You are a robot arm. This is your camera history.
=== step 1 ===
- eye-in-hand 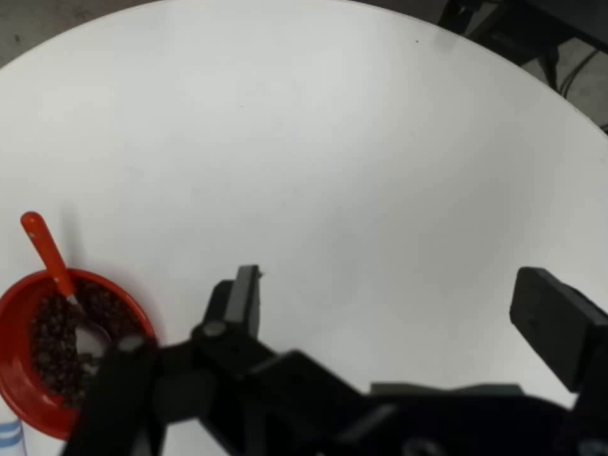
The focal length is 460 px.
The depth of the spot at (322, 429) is 8.0 centimeters.
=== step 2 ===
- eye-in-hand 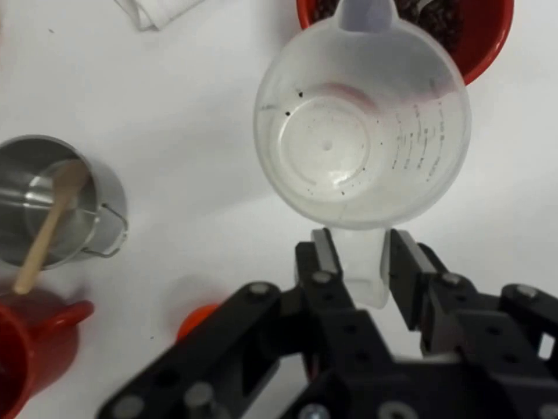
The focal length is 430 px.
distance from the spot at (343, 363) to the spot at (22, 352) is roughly 33.3 centimeters
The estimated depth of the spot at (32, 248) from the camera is 29.9 centimeters.
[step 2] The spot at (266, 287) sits 12.0 centimeters from the camera.
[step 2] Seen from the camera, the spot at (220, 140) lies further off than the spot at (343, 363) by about 29.3 centimeters.
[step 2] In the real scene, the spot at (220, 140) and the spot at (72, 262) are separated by 16.7 centimeters, point to point.
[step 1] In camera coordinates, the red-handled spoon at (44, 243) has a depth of 37.1 centimeters.
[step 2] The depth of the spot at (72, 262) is 37.4 centimeters.
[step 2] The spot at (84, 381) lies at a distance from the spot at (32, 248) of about 13.9 centimeters.
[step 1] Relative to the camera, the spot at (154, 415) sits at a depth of 9.4 centimeters.
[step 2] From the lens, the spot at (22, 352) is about 33.2 centimeters away.
